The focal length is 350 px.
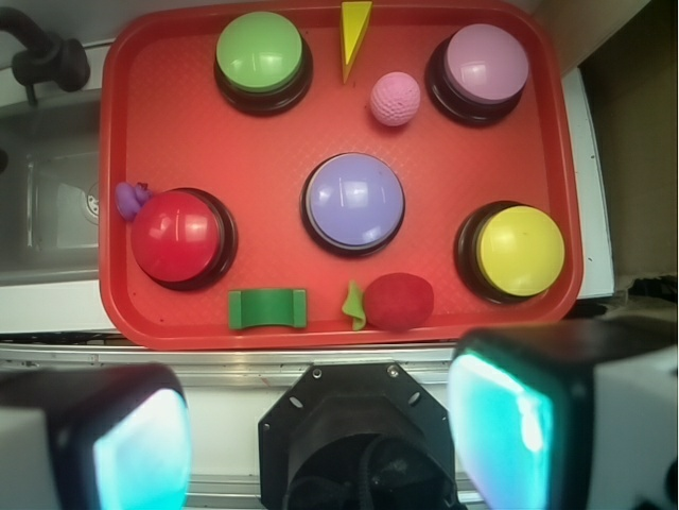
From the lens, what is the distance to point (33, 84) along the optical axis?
30.3cm

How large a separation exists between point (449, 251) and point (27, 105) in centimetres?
43.0

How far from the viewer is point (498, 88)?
276 millimetres

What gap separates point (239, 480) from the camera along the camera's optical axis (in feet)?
0.943

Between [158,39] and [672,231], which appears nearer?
[672,231]

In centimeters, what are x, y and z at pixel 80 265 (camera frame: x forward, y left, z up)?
(30.7, 22.0, -0.5)

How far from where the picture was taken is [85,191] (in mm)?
312

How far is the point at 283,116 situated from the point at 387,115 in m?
0.092

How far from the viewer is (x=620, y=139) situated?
0.304 m

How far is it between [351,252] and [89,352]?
246mm

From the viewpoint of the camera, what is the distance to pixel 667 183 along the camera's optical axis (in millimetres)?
259

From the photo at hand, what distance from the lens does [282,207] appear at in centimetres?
30.3

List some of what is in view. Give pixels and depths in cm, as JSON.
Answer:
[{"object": "pink button", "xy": [484, 66], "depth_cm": 27.6}, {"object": "ball", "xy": [395, 98], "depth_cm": 27.4}]

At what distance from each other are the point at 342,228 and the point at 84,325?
0.798 feet

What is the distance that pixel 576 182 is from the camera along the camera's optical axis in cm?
31.6

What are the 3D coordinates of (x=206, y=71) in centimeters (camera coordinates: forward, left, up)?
(31.2, 10.6, 17.2)
